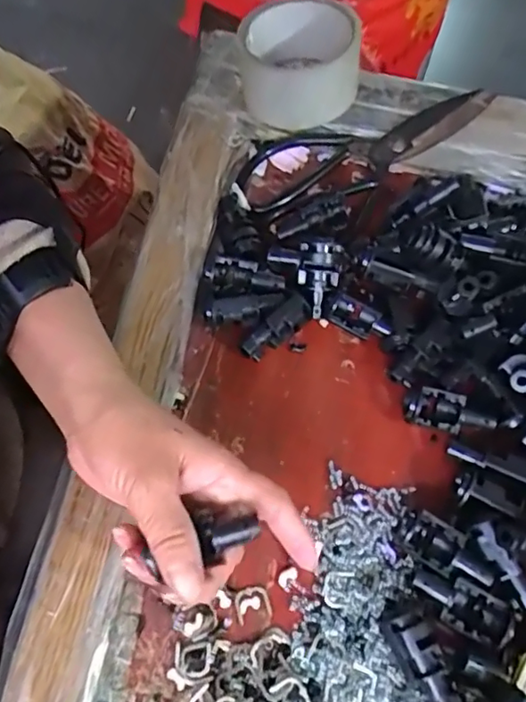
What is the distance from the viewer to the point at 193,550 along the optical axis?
0.778ft

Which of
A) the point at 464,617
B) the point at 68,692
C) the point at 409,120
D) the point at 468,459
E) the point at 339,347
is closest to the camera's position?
the point at 68,692

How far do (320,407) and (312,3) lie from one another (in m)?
0.305

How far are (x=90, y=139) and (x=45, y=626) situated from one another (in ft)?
2.048

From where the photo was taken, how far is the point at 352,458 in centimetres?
34.4

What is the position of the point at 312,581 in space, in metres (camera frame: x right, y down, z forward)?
(0.027, 0.127, 0.309)

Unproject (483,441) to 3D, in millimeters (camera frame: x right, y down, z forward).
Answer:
(134, 55, 346)

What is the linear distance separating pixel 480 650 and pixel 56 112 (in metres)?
0.671

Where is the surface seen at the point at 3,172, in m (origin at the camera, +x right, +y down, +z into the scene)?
(-0.147, -0.101, 0.306)

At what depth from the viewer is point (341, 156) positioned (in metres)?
0.426

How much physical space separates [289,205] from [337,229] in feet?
0.128

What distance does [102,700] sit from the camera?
0.273m

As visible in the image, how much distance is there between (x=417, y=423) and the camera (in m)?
0.350

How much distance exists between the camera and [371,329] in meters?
0.371

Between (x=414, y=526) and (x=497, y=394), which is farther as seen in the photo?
(x=497, y=394)

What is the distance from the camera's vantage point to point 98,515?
0.300m

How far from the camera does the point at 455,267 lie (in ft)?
1.196

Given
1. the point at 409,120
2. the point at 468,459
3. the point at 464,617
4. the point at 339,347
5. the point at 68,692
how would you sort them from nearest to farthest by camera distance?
the point at 68,692 < the point at 464,617 < the point at 468,459 < the point at 339,347 < the point at 409,120

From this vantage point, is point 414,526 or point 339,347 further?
point 339,347

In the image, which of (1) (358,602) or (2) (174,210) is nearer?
(1) (358,602)

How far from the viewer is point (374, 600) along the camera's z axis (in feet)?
0.997

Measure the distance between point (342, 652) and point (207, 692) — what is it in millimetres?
72

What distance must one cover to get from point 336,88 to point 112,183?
1.562 feet
